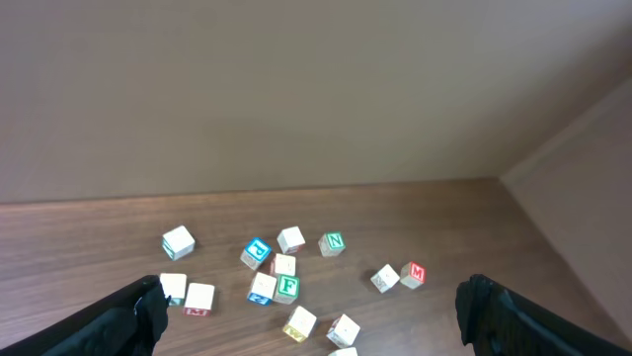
(1) The pale cube near 179,242: how wide? Reply in plain English.
Solution: 0.041 metres
(2) Tell me the distance from the viewpoint to the pale cube near 179,242. Reply in plain English.
Solution: It's 0.434 metres away.
